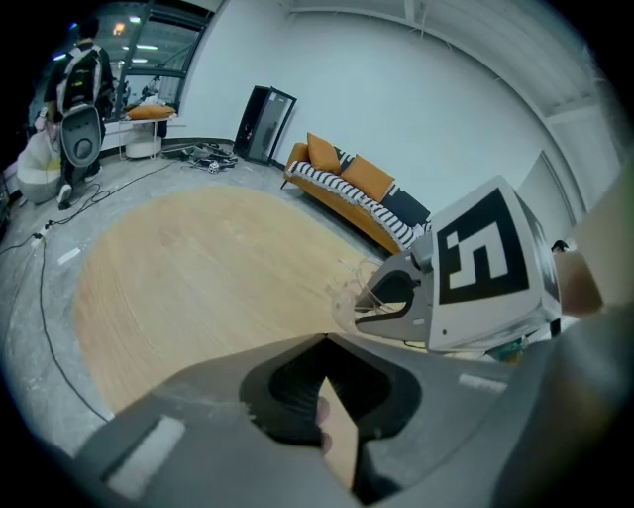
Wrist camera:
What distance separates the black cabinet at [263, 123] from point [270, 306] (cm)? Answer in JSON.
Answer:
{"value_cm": 225.0}
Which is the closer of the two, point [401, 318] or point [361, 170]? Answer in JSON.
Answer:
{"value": "point [401, 318]"}
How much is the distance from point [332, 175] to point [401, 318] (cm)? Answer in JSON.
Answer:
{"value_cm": 150.4}
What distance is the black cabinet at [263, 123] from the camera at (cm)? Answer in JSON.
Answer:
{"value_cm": 144.9}
